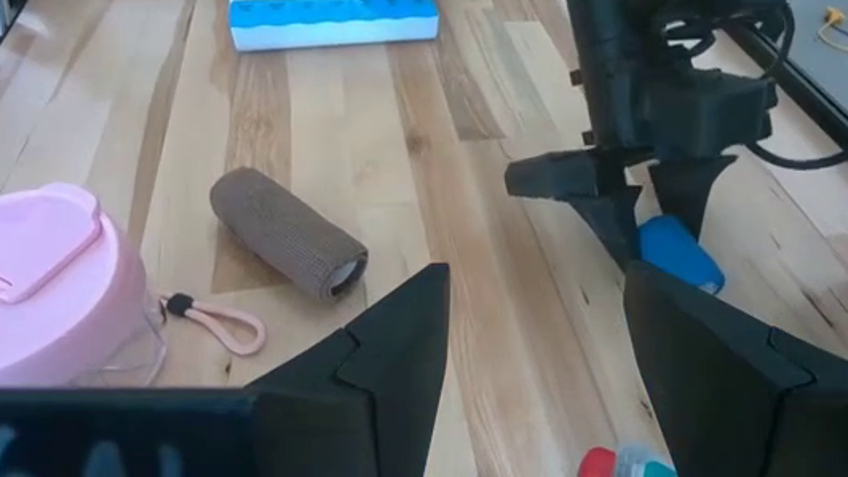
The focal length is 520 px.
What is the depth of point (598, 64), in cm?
28.6
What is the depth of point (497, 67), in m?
0.502
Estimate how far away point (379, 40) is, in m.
0.501
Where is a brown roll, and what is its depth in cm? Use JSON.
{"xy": [275, 224], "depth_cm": 30.8}
